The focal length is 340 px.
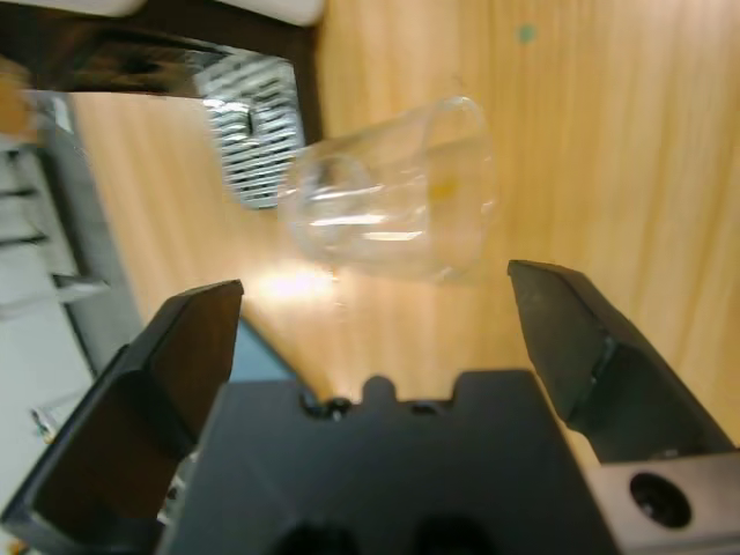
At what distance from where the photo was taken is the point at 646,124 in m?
0.13

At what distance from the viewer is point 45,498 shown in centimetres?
5.0

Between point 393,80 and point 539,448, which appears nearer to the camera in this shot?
point 539,448

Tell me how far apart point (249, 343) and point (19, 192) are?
3488 mm

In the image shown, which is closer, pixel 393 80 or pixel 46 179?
pixel 393 80

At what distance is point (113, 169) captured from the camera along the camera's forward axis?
402 mm

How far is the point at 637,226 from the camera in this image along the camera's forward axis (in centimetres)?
14.4

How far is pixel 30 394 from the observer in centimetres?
296.7

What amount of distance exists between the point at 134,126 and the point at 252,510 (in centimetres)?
43.1

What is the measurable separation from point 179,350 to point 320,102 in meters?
0.19

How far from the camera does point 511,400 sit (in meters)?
0.05

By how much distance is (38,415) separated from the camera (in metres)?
3.01

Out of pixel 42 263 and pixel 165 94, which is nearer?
pixel 165 94

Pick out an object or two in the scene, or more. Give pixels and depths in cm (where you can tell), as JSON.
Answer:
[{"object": "tumbler", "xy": [393, 202]}, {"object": "grate", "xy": [249, 121], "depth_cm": 21.7}]

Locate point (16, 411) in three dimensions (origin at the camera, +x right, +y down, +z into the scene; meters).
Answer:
(-3.147, 0.970, 2.881)

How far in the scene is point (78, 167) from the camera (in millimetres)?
2364

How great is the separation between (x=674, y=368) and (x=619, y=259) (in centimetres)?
5.5

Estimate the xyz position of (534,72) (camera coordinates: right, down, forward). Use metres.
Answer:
(0.068, -0.098, 0.147)
